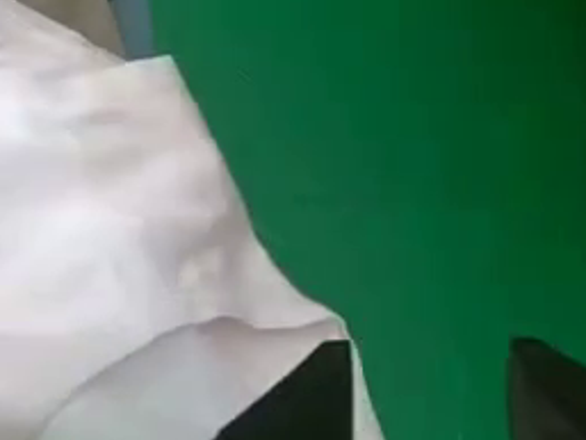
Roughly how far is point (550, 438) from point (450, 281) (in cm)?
19.0

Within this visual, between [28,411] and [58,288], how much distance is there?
2.6 centimetres

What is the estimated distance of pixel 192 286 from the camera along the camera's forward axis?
0.564 feet

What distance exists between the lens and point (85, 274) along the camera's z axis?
16.4cm

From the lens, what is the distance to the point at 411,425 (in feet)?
0.843

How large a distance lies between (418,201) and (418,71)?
2.08 inches

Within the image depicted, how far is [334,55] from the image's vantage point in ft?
0.924

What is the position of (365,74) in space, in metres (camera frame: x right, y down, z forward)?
(0.029, -0.055, 0.283)

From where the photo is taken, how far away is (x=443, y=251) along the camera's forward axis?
0.904ft

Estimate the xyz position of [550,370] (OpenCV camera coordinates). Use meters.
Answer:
(0.032, 0.019, 0.089)

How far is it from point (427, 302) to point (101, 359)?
0.142m

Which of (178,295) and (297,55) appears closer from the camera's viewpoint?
(178,295)

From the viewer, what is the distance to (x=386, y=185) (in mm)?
275

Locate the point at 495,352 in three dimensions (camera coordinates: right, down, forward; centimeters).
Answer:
(7.7, 5.0, 27.2)

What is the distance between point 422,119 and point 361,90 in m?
0.027

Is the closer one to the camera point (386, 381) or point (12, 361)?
point (12, 361)

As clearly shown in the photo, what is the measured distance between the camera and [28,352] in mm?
157

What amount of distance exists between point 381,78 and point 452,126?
34 millimetres

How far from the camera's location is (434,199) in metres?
0.280

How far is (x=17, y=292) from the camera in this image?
6.31 inches
